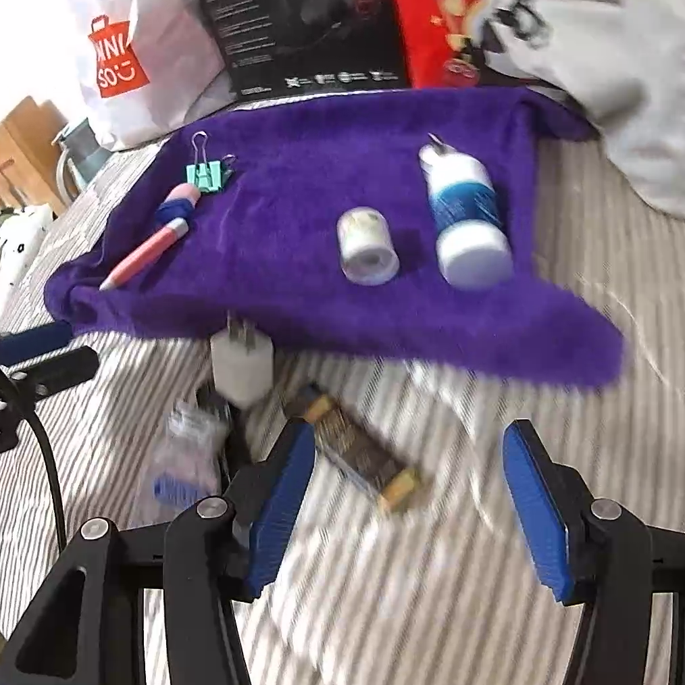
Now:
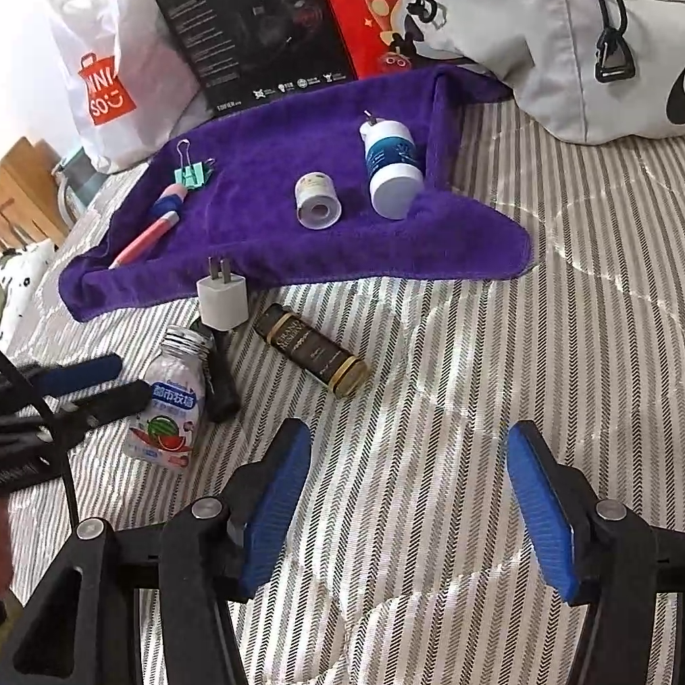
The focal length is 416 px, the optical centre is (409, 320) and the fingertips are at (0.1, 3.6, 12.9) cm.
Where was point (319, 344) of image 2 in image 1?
[366, 451]
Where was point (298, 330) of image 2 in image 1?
[341, 427]
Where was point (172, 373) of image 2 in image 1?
[181, 461]
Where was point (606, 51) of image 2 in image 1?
out of view
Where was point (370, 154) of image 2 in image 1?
[441, 199]
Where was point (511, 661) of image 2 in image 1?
out of view
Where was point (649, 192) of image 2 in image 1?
out of view
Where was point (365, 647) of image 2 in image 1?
out of view
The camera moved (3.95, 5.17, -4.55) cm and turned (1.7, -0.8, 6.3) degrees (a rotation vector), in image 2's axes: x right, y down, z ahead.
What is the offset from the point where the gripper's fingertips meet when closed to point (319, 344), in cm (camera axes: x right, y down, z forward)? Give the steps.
Same point in image 1: (366, 451)
Lens distortion: small
Without the rotation = (366, 451) rotated by (-1.7, 0.8, -6.3) degrees = (387, 468)
Parallax in y = 468 − 344 = 124 px
Pixels from centre = 468 − 320 = 148 px
Depth = (focal length × move down − pixels from centre × move ahead) / parallax = (416 × 5.17 − 148 × (-4.55)) / 124 = (2150.72 − (-673.4)) / 124 = 2824.12 / 124 = 22.8 cm
Right of the camera = (x − centre x) × depth / focal length = (319 − 409) × 22.8 / 416 = -4.9 cm
Down from the camera = (y − centre y) × depth / focal length = (344 − 320) × 22.8 / 416 = 1.3 cm
From the fingertips = (right, down, depth) − fingertips = (-4.9, 1.3, 22.8) − (0.1, 3.6, 12.9) = (-5.0, -2.3, 9.9) cm
If I closed now, would that point be between the fingertips? no
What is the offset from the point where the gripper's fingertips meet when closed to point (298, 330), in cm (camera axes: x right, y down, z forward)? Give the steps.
Same point in image 1: (341, 427)
Lens distortion: small
Without the rotation = (341, 427) rotated by (-1.7, 0.8, -6.3) degrees = (359, 447)
Parallax in y = 447 − 330 = 117 px
Pixels from centre = 447 − 320 = 127 px
Depth = (focal length × move down − pixels from centre × move ahead) / parallax = (416 × 5.17 − 127 × (-4.55)) / 117 = (2150.72 − (-577.85)) / 117 = 2728.57 / 117 = 23.3 cm
Right of the camera = (x − centre x) × depth / focal length = (298 − 409) × 23.3 / 416 = -6.2 cm
Down from the camera = (y − centre y) × depth / focal length = (330 − 320) × 23.3 / 416 = 0.6 cm
From the fingertips = (right, down, depth) − fingertips = (-6.2, 0.6, 23.3) − (0.1, 3.6, 12.9) = (-6.3, -3.0, 10.4) cm
If I closed now, would that point be between the fingertips? no
